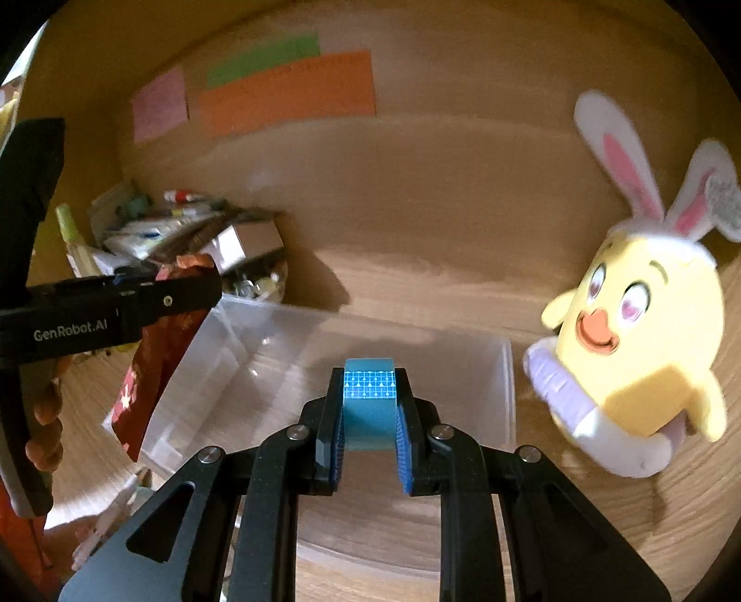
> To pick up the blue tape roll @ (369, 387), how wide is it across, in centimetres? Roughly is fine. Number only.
2
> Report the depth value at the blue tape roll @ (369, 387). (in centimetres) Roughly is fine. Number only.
10
